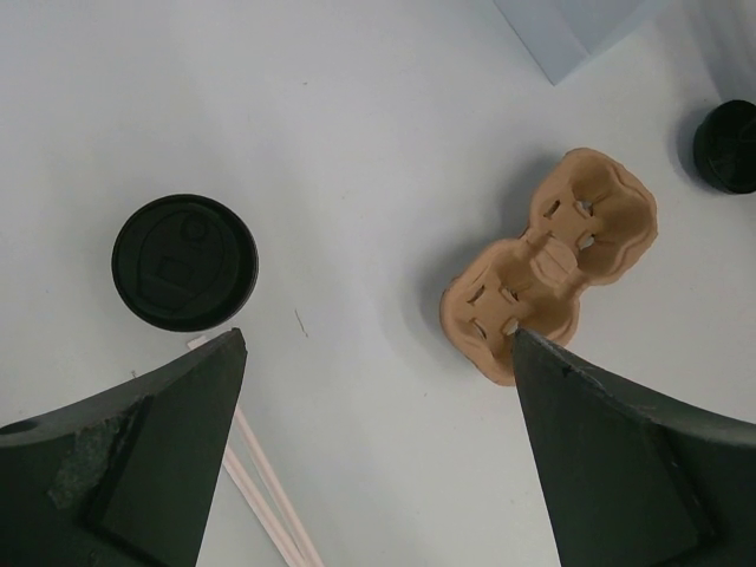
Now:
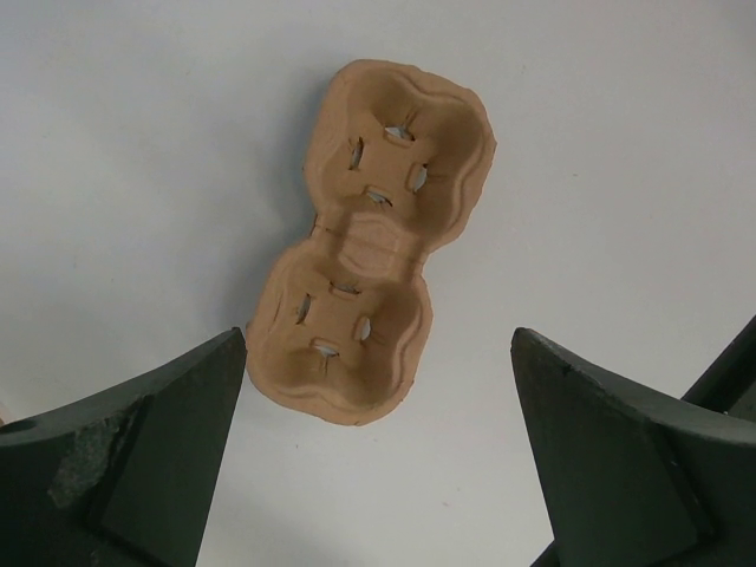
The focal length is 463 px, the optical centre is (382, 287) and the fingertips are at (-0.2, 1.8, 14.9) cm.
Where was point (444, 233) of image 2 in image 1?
[604, 276]
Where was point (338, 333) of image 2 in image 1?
[492, 323]
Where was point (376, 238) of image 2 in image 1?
[560, 258]
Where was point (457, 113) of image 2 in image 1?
[636, 206]
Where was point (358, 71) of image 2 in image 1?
[586, 154]
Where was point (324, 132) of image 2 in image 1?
[554, 180]
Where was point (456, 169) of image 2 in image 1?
[623, 240]
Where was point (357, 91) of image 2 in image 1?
[579, 166]
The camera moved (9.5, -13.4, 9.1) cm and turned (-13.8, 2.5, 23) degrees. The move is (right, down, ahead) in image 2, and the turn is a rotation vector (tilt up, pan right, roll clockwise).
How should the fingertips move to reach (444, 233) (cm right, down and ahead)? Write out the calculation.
Same point in image 1: (604, 276)
Lens distortion: small
With the camera's turn undone = (604, 276) rotated by (13.8, -2.5, -23) degrees = (547, 79)
Disparity in y = 79 - 233 = -154 px
Pixels from centre = 79 - 287 = -208 px
Depth = (focal length * move down - pixels from centre * move ahead) / disparity = (463 * (-13.4) - (-208) * 9.1) / (-154) = (-6204.2 - (-1892.8)) / (-154) = -4311.4 / (-154) = 28.0 cm
Right of the camera = (x - centre x) * depth / focal length = (444 - 382) * 28.0 / 463 = 3.7 cm
Down from the camera = (y - centre y) * depth / focal length = (233 - 287) * 28.0 / 463 = -3.3 cm
From the fingertips = (right, down, depth) - fingertips = (3.7, -3.3, 28.0) - (-0.2, 1.8, 14.9) = (3.9, -5.1, 13.1) cm
Would the fingertips close on that exact spot? no
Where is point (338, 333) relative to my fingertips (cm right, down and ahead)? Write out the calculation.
Same point in image 1: (492, 323)
Lens distortion: small
With the camera's turn undone = (492, 323) rotated by (13.8, -2.5, -23) degrees = (456, 171)
Disparity in y = 171 - 333 = -162 px
Pixels from centre = 171 - 287 = -116 px
Depth = (focal length * move down - pixels from centre * move ahead) / disparity = (463 * (-13.4) - (-116) * 9.1) / (-162) = (-6204.2 - (-1055.6)) / (-162) = -5148.6 / (-162) = 31.8 cm
Right of the camera = (x - centre x) * depth / focal length = (338 - 382) * 31.8 / 463 = -3.0 cm
Down from the camera = (y - centre y) * depth / focal length = (333 - 287) * 31.8 / 463 = 3.2 cm
From the fingertips = (right, down, depth) - fingertips = (-3.0, 3.2, 31.8) - (-0.2, 1.8, 14.9) = (-2.8, 1.4, 16.9) cm
Would the fingertips close on that exact spot? no
